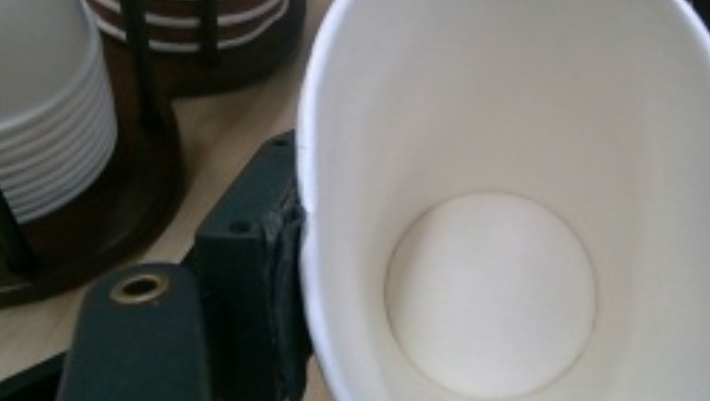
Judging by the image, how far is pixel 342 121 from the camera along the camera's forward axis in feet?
0.291

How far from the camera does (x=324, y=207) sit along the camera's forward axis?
8.4 centimetres

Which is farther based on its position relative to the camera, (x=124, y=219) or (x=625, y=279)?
(x=124, y=219)

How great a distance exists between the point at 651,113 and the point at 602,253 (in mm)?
41

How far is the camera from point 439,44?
9.8 cm

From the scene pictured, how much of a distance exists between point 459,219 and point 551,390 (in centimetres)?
4.5

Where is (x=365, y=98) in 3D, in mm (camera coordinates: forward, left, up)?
(93, -2, 15)

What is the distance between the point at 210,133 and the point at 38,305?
85 mm

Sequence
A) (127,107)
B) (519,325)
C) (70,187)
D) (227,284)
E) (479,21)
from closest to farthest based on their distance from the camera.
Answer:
(227,284), (479,21), (519,325), (70,187), (127,107)

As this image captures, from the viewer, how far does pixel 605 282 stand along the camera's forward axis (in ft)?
0.404

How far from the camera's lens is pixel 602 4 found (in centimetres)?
8.7

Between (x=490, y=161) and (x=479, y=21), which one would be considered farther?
(x=490, y=161)

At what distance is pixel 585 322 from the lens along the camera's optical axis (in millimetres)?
130

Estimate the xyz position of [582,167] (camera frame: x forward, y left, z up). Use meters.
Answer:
(0.121, -0.046, 0.007)

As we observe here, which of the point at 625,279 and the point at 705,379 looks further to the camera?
the point at 625,279

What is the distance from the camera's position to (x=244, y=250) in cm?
7.2

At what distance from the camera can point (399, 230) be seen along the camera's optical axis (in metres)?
0.146

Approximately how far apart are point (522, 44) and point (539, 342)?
0.066 meters

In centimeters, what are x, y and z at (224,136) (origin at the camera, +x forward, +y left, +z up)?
(25.6, 5.1, 2.6)

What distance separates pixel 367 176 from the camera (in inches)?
4.18

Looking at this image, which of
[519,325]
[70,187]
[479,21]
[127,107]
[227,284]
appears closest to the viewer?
[227,284]

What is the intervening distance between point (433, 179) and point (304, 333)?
6.5 centimetres
